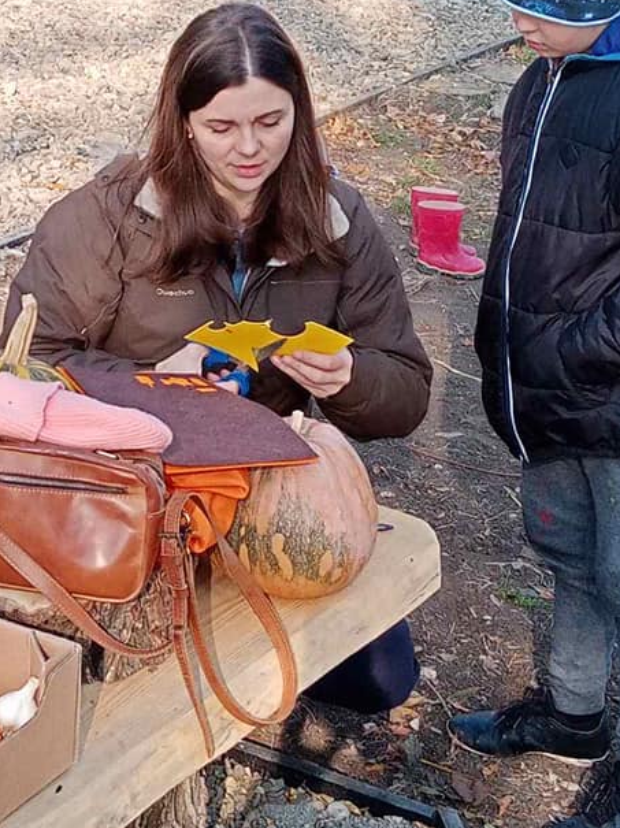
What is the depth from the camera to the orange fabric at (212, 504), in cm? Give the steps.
Opposite edges: (201, 467), (201, 555)
Physical size across the view ~ 12.8 cm
Size in pixels = 555 - 467 = 88 px
Focal length ~ 1650 px
Distance = focal length * physical size / size in pixels = 1650 * 12.8 / 88 = 240.0 cm
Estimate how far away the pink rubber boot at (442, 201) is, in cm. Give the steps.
Opposite edges: (420, 185), (420, 256)
Physical size across the view ~ 25.8 cm
Size in pixels = 256 - 185 = 71 px
Distance = focal length * physical size / size in pixels = 1650 * 25.8 / 71 = 599.6 cm
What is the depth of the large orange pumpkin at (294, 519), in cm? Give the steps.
Opposite edges: (300, 414), (300, 602)
Physical size across the view ~ 28.4 cm
Size in pixels = 602 - 414 = 188 px
Distance = focal length * physical size / size in pixels = 1650 * 28.4 / 188 = 249.3 cm
